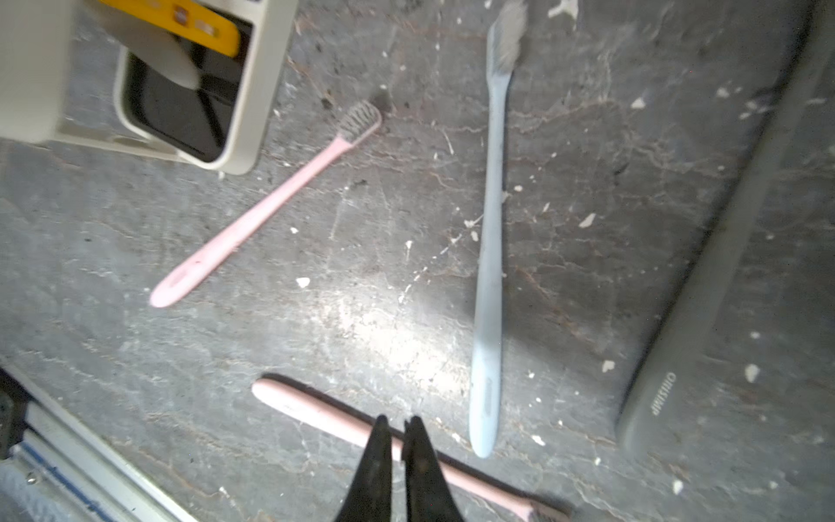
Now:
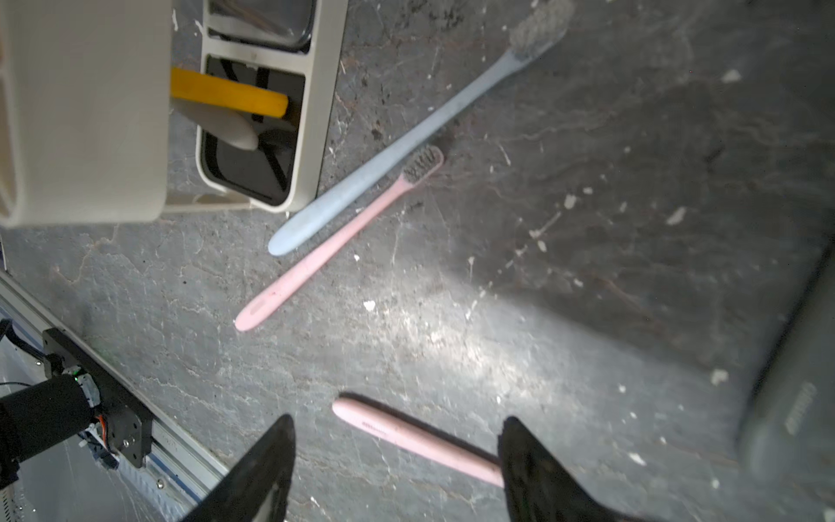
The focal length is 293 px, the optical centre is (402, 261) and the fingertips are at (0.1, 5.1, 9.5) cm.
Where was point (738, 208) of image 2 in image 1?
[634, 219]
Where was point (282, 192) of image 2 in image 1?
[217, 147]
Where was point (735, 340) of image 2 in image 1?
[622, 335]
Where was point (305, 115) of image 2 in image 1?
[251, 68]
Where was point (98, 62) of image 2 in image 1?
out of view
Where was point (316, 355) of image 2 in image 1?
[240, 332]
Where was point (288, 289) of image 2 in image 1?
[214, 257]
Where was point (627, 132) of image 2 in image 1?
[555, 138]
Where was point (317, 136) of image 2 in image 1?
[262, 94]
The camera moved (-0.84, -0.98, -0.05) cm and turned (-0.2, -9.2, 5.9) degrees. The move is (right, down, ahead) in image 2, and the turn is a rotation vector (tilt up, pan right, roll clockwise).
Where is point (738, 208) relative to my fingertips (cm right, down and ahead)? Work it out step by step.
Match in image 1: (634, 219)
Lens distortion: small
Without the rotation = (634, 219) rotated by (0.2, 9.2, -5.9) degrees = (716, 181)
Parallax in y = 181 − 208 = -27 px
Pixels from centre = 181 − 261 = -80 px
Depth = (focal length × move down − pixels from centre × move ahead) / parallax = (293 × (-0.98) − (-80) × (-0.05)) / (-27) = (-287.14 − 4) / (-27) = -291.14 / (-27) = 10.8 cm
Right of the camera ≈ 12.5 cm
Down from the camera ≈ -1.8 cm
Offset = (right, down, depth) − fingertips = (12.5, -1.8, 10.8) − (0.1, 5.1, 9.5) = (12.4, -6.9, 1.3) cm
Between the fingers? no
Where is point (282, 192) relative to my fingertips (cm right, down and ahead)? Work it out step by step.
Match in image 1: (217, 147)
Lens distortion: small, but non-square pixels can throw off triangulation
Depth ≈ 16.3 cm
Right of the camera ≈ -6.6 cm
Down from the camera ≈ -3.6 cm
Offset = (right, down, depth) − fingertips = (-6.6, -3.6, 16.3) − (0.1, 5.1, 9.5) = (-6.7, -8.7, 6.8) cm
Between the fingers? no
